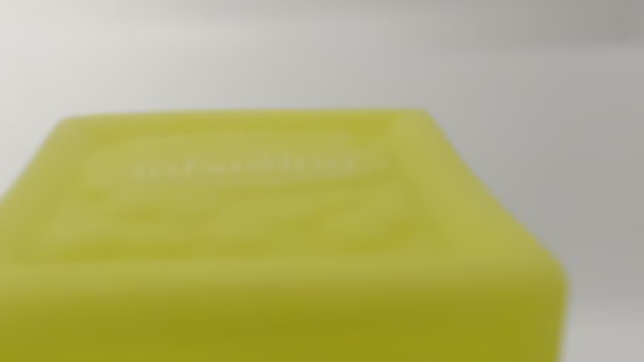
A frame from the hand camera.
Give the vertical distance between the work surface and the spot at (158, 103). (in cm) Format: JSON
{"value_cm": 0.0}

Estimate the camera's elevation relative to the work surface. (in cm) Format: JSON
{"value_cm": 31.2}

